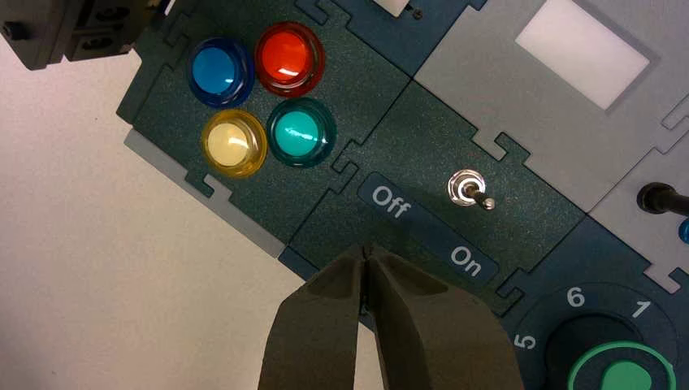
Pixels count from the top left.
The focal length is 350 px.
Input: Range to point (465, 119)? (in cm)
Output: 15.6 centimetres.
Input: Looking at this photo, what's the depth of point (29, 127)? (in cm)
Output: 27.6 centimetres.
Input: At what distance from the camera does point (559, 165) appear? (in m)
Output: 0.154 metres.
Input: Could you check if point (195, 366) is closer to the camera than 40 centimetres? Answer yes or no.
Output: Yes.
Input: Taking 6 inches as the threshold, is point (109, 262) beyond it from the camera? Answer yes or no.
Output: Yes.
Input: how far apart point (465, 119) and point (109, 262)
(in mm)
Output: 306 millimetres.
